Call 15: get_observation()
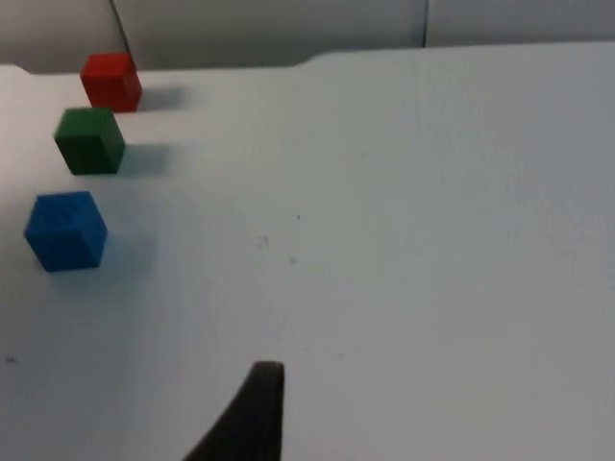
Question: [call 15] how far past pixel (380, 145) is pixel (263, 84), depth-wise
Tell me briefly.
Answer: Pixel (263, 84) is farther by 3.9 in.

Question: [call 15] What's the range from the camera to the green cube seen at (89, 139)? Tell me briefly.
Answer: Roughly 23.8 in from the viewpoint.

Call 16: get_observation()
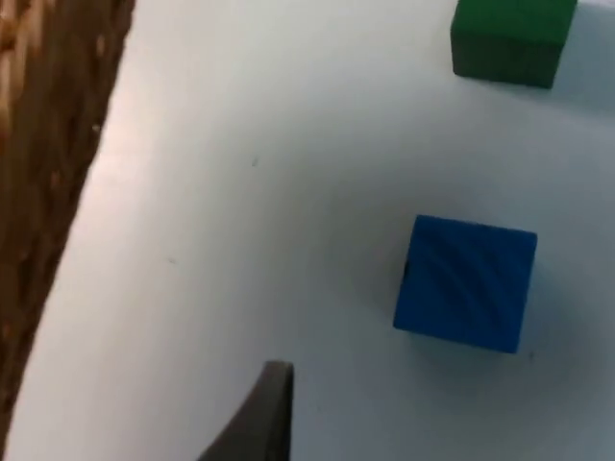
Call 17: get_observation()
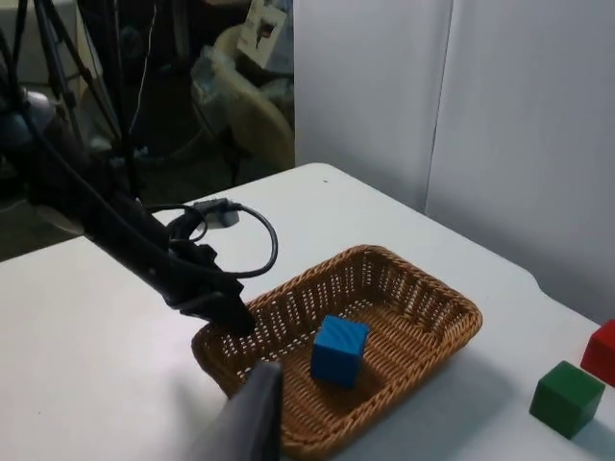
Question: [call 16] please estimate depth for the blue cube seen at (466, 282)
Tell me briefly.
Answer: 9.3 in or so.

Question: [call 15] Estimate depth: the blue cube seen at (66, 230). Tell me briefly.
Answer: That's 20.2 in.

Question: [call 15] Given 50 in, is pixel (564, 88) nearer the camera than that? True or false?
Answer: True

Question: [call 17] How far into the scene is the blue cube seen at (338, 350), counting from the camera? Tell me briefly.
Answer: About 24.4 in.

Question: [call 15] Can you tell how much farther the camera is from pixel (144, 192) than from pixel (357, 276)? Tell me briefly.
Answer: Around 3.8 in deeper.

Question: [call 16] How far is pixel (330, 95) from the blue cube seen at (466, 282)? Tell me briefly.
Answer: Roughly 5.6 in in a straight line.

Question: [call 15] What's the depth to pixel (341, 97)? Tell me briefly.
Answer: The camera is 27.8 in from pixel (341, 97).

